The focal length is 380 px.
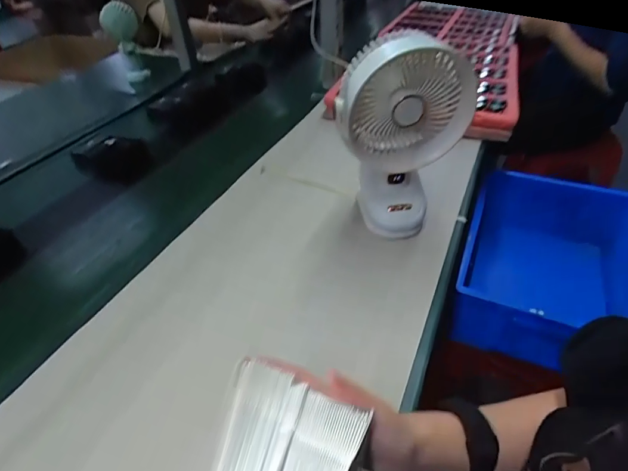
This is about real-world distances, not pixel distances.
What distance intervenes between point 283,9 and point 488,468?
163.9cm

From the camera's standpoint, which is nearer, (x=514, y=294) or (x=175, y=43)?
(x=514, y=294)

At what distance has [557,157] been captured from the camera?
1.197m

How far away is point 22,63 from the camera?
1.631m

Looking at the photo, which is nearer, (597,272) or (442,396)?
(442,396)

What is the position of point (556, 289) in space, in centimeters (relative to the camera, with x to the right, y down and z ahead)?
(56.7, 12.6, 89.0)

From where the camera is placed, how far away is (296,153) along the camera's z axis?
1.004 meters

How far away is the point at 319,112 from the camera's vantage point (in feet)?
2.743

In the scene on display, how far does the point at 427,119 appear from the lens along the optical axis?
46.2 centimetres

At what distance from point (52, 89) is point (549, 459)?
2110 millimetres

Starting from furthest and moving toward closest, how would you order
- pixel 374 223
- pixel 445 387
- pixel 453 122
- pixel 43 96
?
pixel 43 96, pixel 445 387, pixel 374 223, pixel 453 122

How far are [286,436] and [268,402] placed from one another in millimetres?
25

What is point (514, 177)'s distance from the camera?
2.563 feet

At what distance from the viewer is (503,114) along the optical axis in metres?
0.714

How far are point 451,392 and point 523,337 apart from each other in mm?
239

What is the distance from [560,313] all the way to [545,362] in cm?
28.6

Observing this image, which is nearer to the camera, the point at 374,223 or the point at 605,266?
the point at 374,223

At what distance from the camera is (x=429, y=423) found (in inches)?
11.70

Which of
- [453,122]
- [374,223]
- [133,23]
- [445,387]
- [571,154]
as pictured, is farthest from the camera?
[571,154]

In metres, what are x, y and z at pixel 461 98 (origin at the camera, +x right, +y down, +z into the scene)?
(0.179, -0.167, 0.462)

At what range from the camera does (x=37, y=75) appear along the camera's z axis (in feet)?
5.447

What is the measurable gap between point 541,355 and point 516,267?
0.824ft

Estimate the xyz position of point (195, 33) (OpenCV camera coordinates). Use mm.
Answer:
(-396, -680, 1274)
